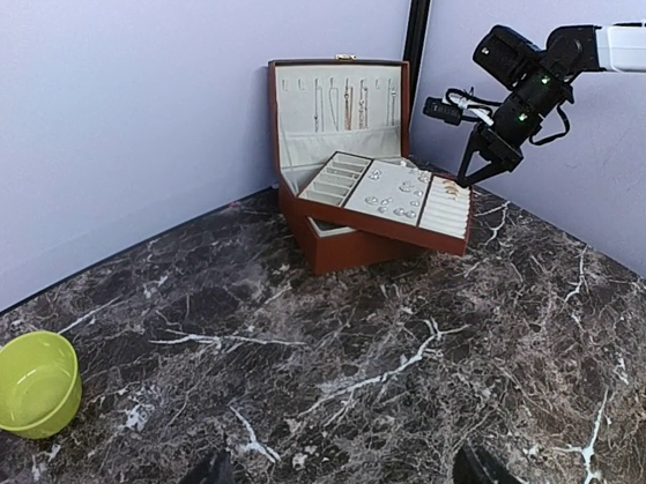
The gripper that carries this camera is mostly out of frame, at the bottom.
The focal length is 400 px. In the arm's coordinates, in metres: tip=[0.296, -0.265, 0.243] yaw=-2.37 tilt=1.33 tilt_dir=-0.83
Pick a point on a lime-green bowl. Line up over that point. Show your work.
Lime-green bowl: at (31, 385)
Spot straight below the gripper: below the image
Gap right in the image ≈ -0.299 m
Gap up in the image ≈ 0.127 m
Image right, in the arm's axes = (cos(yaw), sin(yaw)) = (cos(-2.37), sin(-2.37)) = (-0.717, -0.697)
Image up, in the arm's axes = (-sin(yaw), cos(yaw)) = (0.697, -0.717)
Move = gap right * image right + gap up * image up = -0.299 * (-0.717, -0.697) + 0.127 * (0.697, -0.717) = (0.303, 0.117) m
Goal = tip + move = (0.296, -0.265) + (0.303, 0.117) = (0.599, -0.148) m
Length of the move = sqrt(0.303^2 + 0.117^2) = 0.325 m
Lined up before the move (within 0.02 m)? 0.325 >= 0.02, so no
